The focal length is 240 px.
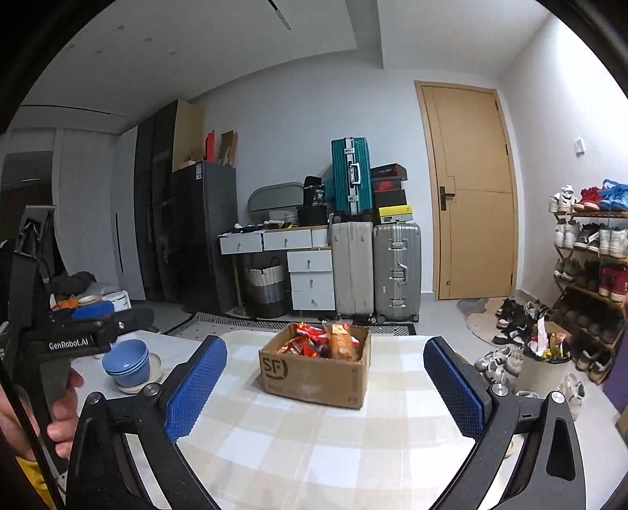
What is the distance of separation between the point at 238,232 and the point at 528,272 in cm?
315.1

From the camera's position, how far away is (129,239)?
2589 mm

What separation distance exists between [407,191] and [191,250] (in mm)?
2313

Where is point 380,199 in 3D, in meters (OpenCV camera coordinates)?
(0.468, -0.617, 1.956)

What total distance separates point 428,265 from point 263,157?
212.9 centimetres

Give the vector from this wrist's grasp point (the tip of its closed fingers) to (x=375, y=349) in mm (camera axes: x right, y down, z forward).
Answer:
(142, 188, 528)

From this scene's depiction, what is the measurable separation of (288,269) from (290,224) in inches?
16.10

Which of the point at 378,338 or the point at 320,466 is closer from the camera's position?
the point at 320,466

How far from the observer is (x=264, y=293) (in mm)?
2194

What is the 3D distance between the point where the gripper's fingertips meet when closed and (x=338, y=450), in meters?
0.341

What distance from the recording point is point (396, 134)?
2.103 metres

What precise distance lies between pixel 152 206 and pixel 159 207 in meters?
0.155

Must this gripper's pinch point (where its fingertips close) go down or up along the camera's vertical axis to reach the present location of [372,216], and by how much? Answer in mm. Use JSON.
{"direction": "up", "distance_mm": 504}

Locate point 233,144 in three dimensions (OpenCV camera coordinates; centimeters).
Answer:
(-109.2, -151.4, 242.8)

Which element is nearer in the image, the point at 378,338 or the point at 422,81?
the point at 378,338

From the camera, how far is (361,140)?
72.43 inches

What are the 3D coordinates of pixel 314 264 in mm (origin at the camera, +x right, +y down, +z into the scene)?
(-93, -58, 2035)

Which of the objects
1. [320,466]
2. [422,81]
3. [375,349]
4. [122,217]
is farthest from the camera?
[122,217]

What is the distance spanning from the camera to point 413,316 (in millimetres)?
1933

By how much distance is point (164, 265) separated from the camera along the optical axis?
252.5 cm

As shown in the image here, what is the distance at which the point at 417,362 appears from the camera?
570mm

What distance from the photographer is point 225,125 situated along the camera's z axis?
2.437 meters

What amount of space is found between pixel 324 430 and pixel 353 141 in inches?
79.80

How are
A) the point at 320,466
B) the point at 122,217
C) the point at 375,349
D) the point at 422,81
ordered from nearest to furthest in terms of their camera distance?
the point at 320,466 < the point at 375,349 < the point at 422,81 < the point at 122,217

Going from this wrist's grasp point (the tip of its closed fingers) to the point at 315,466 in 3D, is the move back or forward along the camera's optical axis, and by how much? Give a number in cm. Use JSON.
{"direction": "forward", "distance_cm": 17.1}

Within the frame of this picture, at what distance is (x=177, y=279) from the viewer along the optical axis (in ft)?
8.203

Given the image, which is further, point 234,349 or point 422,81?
point 422,81
